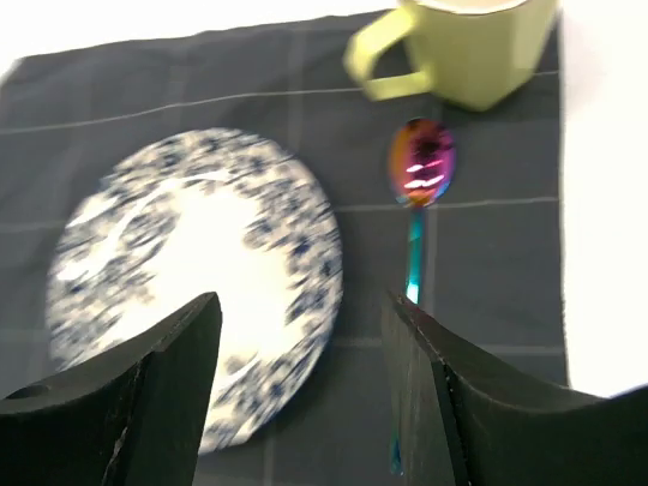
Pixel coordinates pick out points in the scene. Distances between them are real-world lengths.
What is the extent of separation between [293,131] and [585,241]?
7.78 inches

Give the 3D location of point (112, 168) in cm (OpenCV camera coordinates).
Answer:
(-16.7, -5.9, 36.8)

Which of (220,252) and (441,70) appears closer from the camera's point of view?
(441,70)

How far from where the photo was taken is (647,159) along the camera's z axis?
0.898 ft

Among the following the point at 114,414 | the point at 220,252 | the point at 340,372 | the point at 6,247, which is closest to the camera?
the point at 114,414

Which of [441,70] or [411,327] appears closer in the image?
[411,327]

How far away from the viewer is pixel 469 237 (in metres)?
0.286

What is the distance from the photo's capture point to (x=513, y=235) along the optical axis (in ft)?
0.917

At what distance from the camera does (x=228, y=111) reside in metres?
0.342

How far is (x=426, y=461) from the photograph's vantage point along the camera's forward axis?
0.304 ft

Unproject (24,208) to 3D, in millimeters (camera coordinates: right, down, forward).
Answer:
(-246, -29, 382)

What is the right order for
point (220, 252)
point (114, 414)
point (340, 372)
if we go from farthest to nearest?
1. point (220, 252)
2. point (340, 372)
3. point (114, 414)

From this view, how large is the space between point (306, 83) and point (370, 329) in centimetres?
17.5

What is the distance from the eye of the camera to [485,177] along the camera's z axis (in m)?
0.292

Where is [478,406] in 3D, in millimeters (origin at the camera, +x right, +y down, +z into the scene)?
(21, 22, 64)

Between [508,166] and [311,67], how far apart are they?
0.492 feet

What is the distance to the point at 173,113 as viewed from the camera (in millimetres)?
357

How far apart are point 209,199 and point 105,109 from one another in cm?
13.4

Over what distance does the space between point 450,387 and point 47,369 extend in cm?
35.9

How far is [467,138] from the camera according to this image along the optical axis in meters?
0.300

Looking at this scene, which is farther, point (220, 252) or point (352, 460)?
point (220, 252)

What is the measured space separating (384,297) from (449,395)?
217 millimetres

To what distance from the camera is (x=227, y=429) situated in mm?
284
